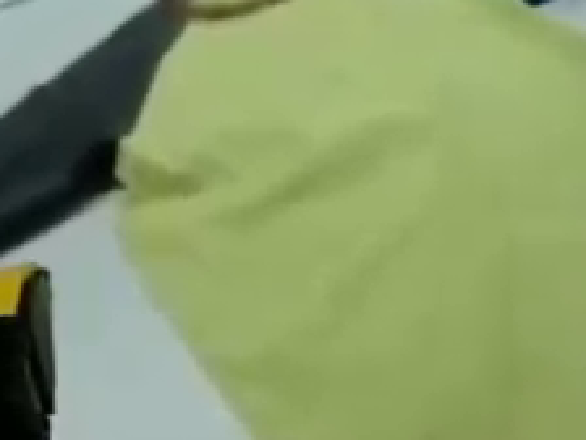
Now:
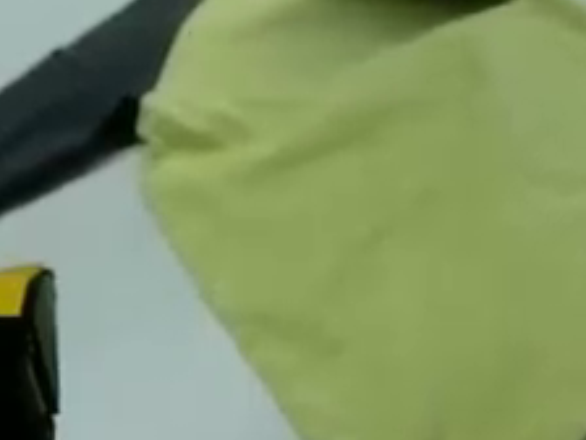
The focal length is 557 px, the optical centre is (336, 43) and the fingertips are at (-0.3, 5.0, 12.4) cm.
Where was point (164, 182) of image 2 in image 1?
[143, 228]
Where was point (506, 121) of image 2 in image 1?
[490, 151]
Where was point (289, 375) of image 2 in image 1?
[273, 420]
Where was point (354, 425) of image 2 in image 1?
out of view
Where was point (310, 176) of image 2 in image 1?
[291, 217]
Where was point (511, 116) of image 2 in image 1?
[495, 146]
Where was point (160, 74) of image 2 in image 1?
[139, 115]
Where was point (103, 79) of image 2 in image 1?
[83, 119]
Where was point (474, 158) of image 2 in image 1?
[459, 191]
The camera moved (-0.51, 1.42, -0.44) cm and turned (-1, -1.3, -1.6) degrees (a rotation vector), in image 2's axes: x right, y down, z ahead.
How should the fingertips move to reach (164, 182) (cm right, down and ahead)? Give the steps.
Same point in image 1: (143, 228)
Lens distortion: too large to triangulate
Depth by eye ≈ 26.6 cm
Right of the camera ≈ -8.7 cm
Down from the camera ≈ 7.1 cm
From the fingertips = (right, down, depth) − fingertips = (-8.7, 7.1, 26.6) − (-0.3, 5.0, 12.4) = (-8.4, 2.1, 14.2) cm
Between the fingers? no
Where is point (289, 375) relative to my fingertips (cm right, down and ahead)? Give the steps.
Same point in image 1: (273, 420)
Lens distortion: too large to triangulate
Depth by eye ≈ 18.5 cm
Right of the camera ≈ -1.8 cm
Down from the camera ≈ 12.7 cm
From the fingertips = (right, down, depth) − fingertips = (-1.8, 12.7, 18.5) − (-0.3, 5.0, 12.4) = (-1.5, 7.7, 6.1) cm
Between the fingers? no
